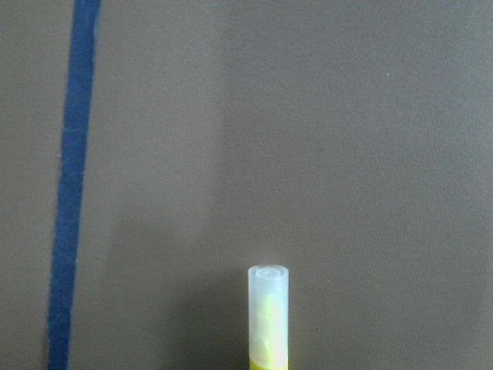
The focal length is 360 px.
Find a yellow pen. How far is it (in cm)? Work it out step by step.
Pixel: (267, 279)
Edges: (249, 317), (287, 317)
Span in pixels = 287 - 249 = 38 px
Physical span ≈ 1.6 cm
Distance = focal length · physical span / span in pixels = 360 · 1.6 / 38 = 15.2 cm
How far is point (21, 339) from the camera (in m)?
0.150
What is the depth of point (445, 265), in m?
0.148
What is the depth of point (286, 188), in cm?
14.4
